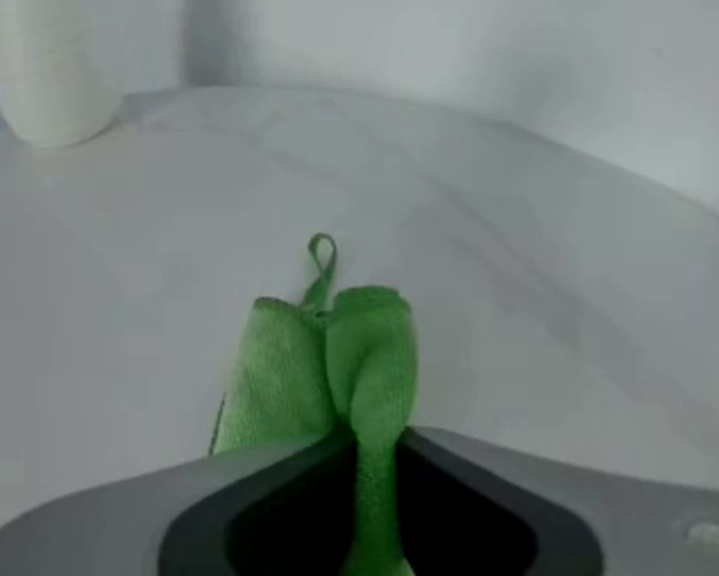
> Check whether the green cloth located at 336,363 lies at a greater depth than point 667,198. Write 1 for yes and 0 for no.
0
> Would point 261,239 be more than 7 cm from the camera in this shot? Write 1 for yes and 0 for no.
1
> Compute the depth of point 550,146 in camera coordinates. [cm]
Approx. 29.1 cm.
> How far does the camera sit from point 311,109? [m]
Approx. 0.266 m.
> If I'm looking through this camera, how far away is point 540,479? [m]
Approx. 0.069 m.
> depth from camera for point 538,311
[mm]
Approx. 165 mm.
